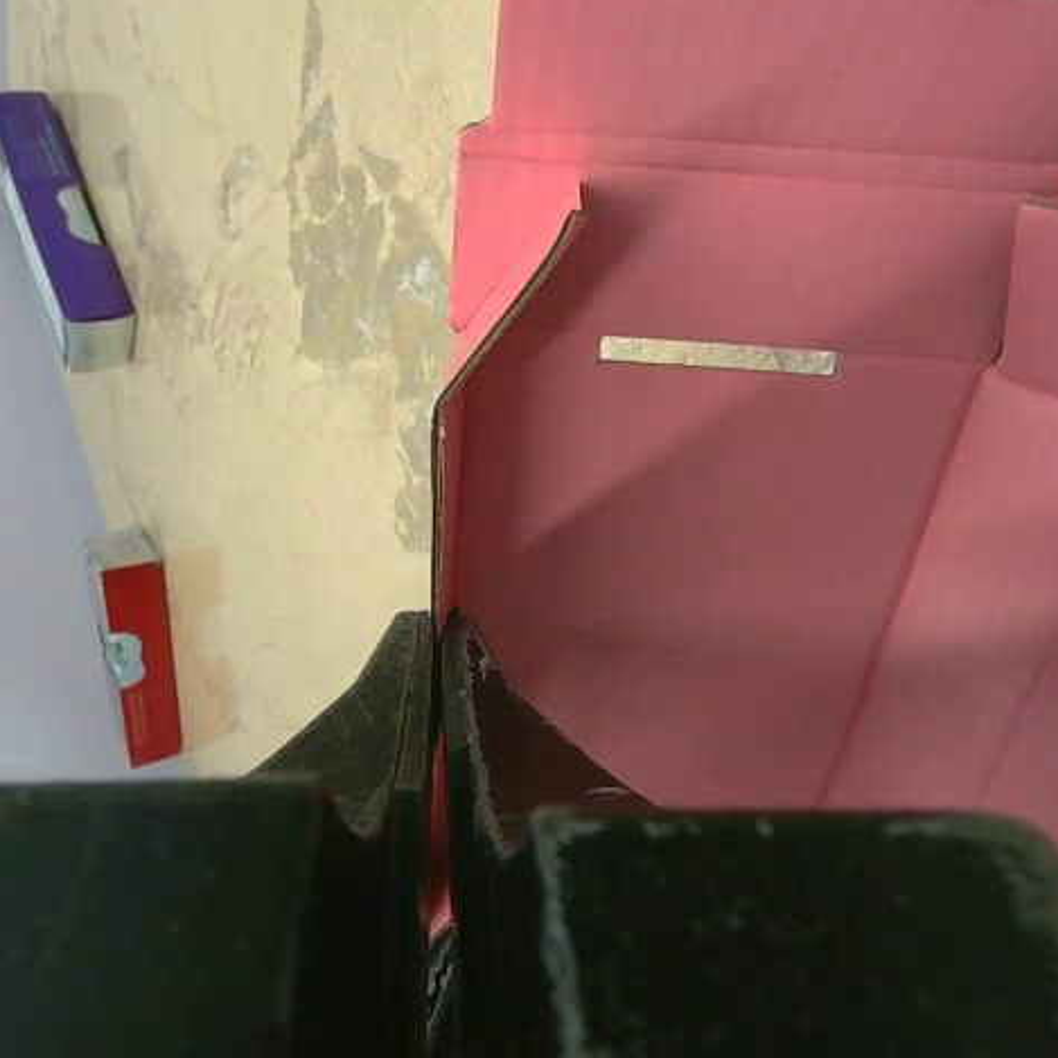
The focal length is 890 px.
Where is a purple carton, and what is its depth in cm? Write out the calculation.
Position in the image: (86, 303)
Opposite edges: (20, 240), (92, 215)
Apparent span = √((92 - 20)² + (240 - 215)²) = 76 px
Actual span ≈ 4.6 cm
Depth = focal length × actual span / apparent span = 890 × 4.6 / 76 = 53.9 cm
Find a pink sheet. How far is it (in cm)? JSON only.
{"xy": [860, 585], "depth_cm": 14.8}
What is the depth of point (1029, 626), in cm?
13.2
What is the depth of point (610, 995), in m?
0.029
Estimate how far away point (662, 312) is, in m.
0.126
